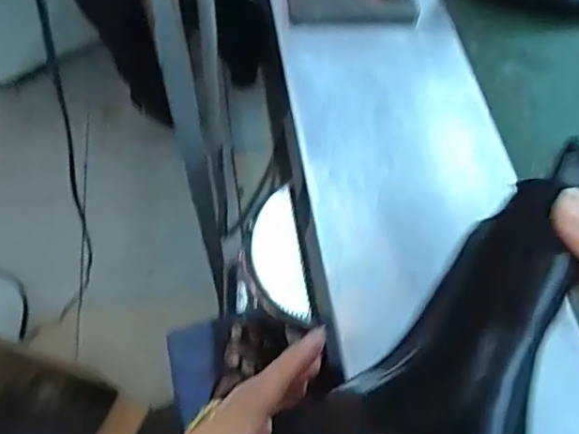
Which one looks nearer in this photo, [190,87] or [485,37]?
[190,87]

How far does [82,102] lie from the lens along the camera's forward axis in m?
1.604

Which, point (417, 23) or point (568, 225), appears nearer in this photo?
point (568, 225)

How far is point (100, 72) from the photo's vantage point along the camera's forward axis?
166.8 cm

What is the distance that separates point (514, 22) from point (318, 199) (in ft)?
1.401

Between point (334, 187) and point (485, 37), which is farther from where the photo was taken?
point (485, 37)

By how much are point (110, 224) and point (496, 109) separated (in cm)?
106.6

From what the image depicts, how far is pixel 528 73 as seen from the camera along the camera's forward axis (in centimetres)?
69.4

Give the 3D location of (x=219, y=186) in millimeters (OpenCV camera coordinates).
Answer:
(-108, -48, 830)

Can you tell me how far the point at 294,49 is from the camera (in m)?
0.660

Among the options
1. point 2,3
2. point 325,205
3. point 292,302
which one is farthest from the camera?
point 2,3

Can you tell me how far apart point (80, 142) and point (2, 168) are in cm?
23.8

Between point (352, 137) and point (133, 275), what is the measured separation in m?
0.898

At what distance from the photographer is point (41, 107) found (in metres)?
1.558

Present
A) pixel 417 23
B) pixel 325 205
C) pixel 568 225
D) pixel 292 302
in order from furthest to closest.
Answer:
pixel 292 302 > pixel 417 23 > pixel 325 205 > pixel 568 225

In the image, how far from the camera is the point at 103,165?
59.17 inches

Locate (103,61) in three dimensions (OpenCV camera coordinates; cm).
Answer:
(-58.2, -49.0, 168.5)

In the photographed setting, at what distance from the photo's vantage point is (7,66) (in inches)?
58.35

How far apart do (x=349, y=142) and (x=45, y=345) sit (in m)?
0.937

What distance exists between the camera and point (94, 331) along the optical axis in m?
1.290

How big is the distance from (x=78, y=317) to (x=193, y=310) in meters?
0.276

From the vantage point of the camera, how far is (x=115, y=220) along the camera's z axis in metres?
1.422

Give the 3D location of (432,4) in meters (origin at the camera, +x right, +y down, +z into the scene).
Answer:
(0.192, -0.287, 0.699)
